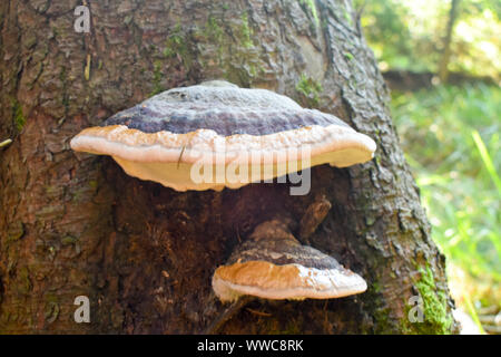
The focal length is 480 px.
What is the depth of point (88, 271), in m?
0.433
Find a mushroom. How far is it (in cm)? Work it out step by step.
Location: (223, 138)
Endpoints: (74, 138), (374, 143)
Apparent size = √((374 - 74)² + (143 - 138)²) = 300 px
Real size ≈ 20.0 cm
Distance = focal length × real size / apparent size = 480 × 20.0 / 300 = 32.0 cm
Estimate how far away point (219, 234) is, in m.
0.428
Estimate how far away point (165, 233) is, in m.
0.430
